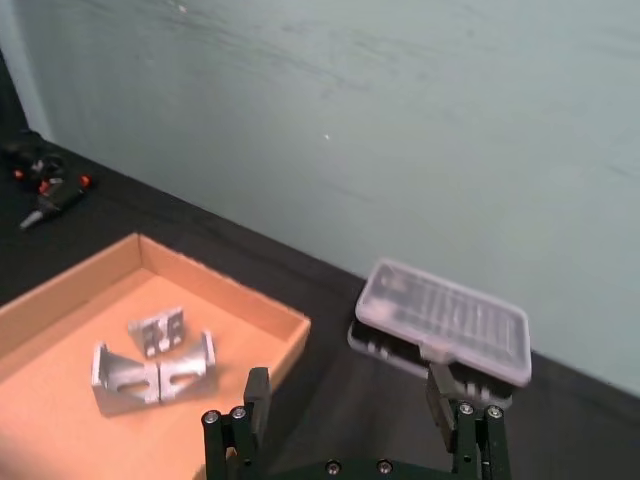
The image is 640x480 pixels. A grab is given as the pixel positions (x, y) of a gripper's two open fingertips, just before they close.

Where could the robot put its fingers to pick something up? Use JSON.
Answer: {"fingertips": [[92, 403], [218, 377]]}

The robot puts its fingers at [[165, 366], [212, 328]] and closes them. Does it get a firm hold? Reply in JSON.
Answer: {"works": false, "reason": "slips"}

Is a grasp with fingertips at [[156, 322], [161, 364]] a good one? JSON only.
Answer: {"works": true}

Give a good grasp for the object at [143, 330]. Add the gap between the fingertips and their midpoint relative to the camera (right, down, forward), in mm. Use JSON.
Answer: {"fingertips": [[135, 358], [185, 321]], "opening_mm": 52, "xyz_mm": [-133, 83, 331]}

